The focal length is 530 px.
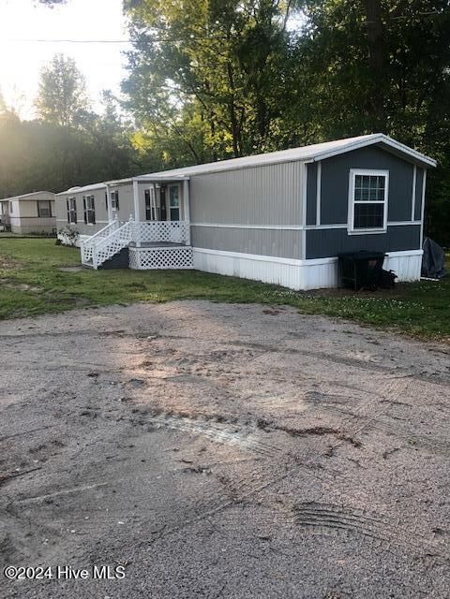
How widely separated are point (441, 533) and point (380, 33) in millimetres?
19351

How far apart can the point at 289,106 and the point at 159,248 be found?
11474mm

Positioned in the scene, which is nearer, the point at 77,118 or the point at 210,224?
the point at 210,224

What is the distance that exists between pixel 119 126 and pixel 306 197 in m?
42.9

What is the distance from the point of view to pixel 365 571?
2.53 metres

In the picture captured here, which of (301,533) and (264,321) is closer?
(301,533)

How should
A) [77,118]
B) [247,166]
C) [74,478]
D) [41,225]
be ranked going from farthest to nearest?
[77,118] > [41,225] > [247,166] > [74,478]

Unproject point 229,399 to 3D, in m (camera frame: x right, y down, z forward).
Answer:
(0.04, 0.93, 4.88)

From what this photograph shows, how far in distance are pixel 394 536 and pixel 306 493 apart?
0.60 m

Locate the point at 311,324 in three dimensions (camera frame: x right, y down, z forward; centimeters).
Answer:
(135, 39, 822)

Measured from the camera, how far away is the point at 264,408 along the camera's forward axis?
4.63m

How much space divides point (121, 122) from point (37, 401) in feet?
167

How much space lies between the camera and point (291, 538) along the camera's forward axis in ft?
9.11

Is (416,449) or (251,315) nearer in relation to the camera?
(416,449)

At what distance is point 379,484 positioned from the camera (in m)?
3.34

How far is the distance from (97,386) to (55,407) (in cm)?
62

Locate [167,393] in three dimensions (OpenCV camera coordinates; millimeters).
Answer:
(-549, 897, 5008)

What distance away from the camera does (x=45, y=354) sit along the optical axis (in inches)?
255

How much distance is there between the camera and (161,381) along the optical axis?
5387 millimetres

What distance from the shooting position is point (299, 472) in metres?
3.49

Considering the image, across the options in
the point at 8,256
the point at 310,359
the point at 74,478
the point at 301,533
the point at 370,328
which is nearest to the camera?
the point at 301,533

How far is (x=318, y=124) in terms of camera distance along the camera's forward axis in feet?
69.6

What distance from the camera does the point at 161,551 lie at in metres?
2.66
